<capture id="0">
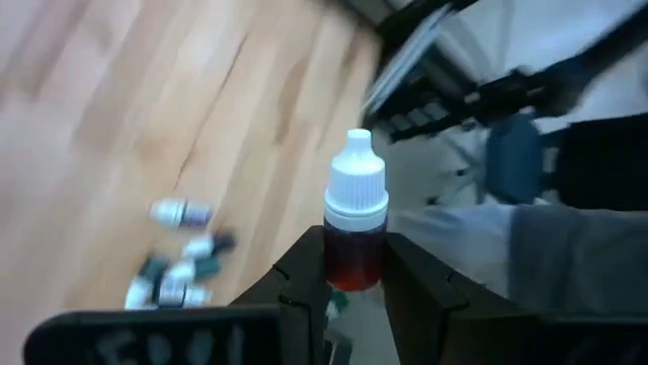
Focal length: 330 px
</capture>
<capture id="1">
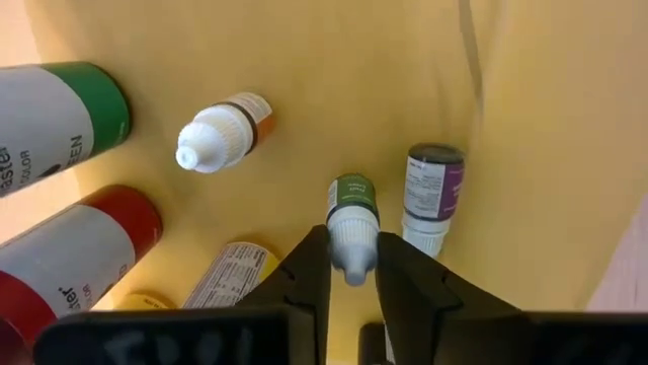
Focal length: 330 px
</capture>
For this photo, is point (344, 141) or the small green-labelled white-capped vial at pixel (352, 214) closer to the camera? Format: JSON {"result": "small green-labelled white-capped vial at pixel (352, 214)"}
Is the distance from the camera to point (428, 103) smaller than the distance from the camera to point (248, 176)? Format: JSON {"result": true}
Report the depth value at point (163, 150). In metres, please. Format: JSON {"result_m": 0.135}
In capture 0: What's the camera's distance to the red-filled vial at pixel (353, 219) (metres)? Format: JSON {"result_m": 0.087}
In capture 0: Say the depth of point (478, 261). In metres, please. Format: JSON {"result_m": 0.720}
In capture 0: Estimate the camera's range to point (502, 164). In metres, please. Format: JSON {"result_m": 1.514}
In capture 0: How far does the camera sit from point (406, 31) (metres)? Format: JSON {"result_m": 0.448}
